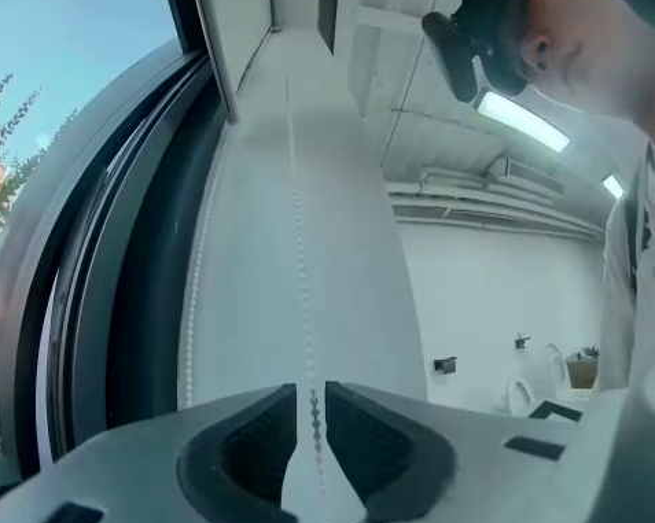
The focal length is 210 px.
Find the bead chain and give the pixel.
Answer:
(304, 280)

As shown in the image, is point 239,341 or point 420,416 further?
point 239,341

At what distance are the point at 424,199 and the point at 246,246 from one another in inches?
80.08

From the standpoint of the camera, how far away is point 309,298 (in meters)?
0.187

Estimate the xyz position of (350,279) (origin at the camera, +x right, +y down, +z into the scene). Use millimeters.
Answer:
(23, 17, 197)

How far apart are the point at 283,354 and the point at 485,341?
7.433 feet

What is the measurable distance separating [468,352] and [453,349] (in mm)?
174

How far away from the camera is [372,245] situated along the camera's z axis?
0.705ft

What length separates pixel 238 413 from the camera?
2.40 inches

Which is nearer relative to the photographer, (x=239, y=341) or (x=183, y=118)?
(x=239, y=341)

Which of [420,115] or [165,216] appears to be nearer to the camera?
[165,216]

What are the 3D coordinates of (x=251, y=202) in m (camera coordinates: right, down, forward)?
(-0.086, -0.070, 0.227)

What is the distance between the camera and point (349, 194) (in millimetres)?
241

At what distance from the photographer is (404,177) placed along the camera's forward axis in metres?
2.065

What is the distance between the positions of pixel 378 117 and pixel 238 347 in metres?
1.867

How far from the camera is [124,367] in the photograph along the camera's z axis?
0.107m

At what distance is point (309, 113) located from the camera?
316mm

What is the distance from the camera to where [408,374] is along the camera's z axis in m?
0.163
